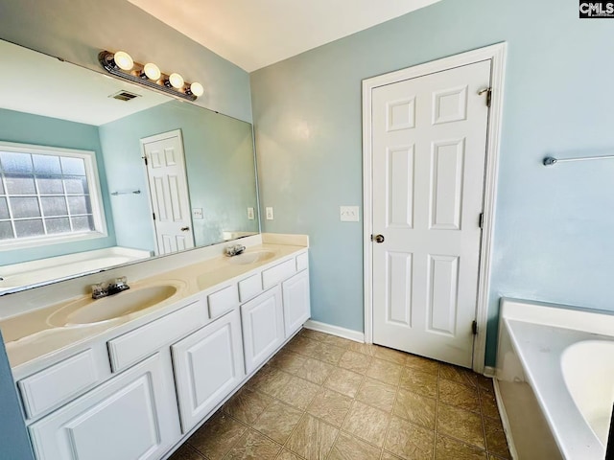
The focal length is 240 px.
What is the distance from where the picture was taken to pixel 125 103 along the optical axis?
4.59 feet

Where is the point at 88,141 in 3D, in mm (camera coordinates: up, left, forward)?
(459, 1128, 1259)

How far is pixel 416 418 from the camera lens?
139 cm

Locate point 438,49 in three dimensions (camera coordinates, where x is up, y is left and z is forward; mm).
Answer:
(1135, -828, 1528)

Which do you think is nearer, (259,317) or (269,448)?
(269,448)

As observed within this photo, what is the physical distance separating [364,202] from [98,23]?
6.09 ft

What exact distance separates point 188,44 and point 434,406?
2.85m

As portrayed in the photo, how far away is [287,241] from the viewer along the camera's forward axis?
90.7 inches

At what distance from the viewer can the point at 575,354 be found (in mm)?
1224

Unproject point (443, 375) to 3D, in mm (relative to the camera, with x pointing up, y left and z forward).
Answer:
(-1013, -953, 1697)

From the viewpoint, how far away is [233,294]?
1.42 m

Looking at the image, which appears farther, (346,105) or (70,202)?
(346,105)

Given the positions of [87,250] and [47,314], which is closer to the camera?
[47,314]

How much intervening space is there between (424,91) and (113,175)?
195cm

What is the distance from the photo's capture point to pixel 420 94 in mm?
1603

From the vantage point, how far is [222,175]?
204 cm

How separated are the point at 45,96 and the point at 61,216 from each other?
0.56m

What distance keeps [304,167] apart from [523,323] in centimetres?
183

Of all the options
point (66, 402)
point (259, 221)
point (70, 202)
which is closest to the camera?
point (66, 402)

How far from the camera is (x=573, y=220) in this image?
53.3 inches

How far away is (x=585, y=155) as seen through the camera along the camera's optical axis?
1285 mm

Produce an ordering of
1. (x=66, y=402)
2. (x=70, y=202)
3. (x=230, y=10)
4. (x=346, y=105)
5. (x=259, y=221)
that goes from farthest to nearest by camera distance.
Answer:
1. (x=259, y=221)
2. (x=346, y=105)
3. (x=230, y=10)
4. (x=70, y=202)
5. (x=66, y=402)

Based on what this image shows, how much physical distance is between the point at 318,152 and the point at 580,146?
155cm
